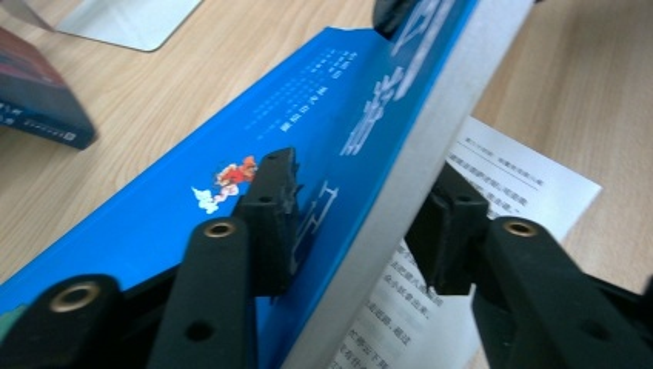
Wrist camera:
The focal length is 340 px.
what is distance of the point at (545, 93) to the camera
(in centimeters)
The point at (545, 93) sits about 19.5 centimeters away.

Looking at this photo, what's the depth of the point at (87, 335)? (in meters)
Close to 0.049 meters.

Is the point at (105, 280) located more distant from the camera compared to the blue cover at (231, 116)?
no

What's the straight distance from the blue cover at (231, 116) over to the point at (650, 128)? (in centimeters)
roughly 23.4 centimeters

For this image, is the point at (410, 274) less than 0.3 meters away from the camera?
yes

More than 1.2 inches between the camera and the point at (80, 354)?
yes

